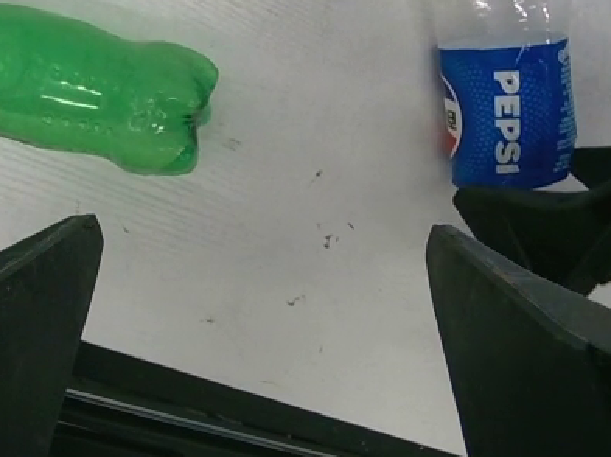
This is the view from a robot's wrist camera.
If the gripper swept sideways toward the green bottle @ <38, 78>, which of its sides, left or right, would the gripper reach last, as seen from the camera? Left.
If the gripper needs to reach the green bottle @ <38, 78>, does it go left or right from the camera's viewpoint? Left.
